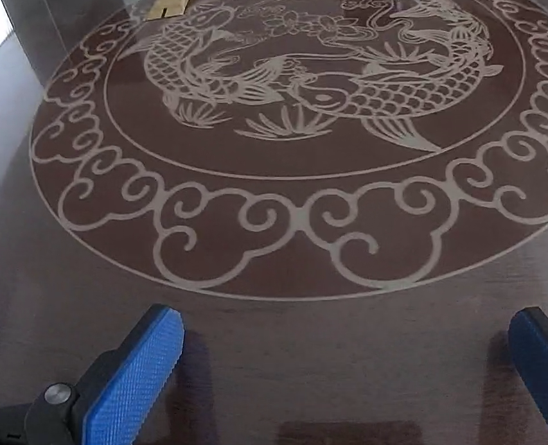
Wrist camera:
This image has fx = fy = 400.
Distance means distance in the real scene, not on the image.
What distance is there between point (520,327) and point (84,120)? 22.4cm.
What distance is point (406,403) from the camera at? 10.2cm.
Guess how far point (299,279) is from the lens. 13.0cm.
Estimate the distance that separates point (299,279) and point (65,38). 29.3cm.
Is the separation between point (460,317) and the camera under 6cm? No.
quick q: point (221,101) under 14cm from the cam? No.
